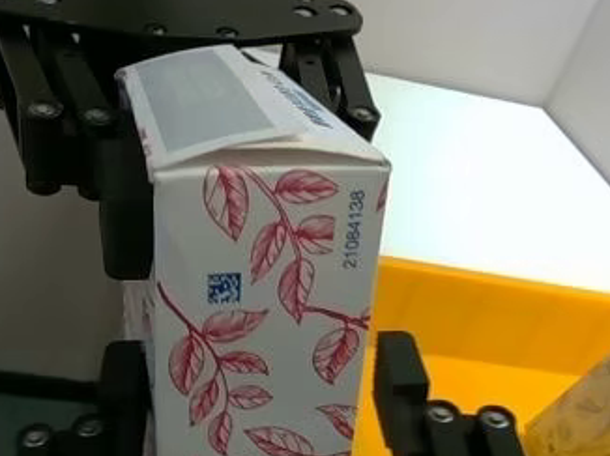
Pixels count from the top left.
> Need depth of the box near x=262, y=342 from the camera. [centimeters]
Around 12.5 centimeters.
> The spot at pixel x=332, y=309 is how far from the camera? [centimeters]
Around 12.5 centimeters.
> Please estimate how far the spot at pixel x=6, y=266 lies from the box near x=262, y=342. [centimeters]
Around 99.1 centimeters.
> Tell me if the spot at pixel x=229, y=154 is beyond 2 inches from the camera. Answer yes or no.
Yes.
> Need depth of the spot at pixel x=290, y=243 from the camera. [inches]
Around 4.7 inches.
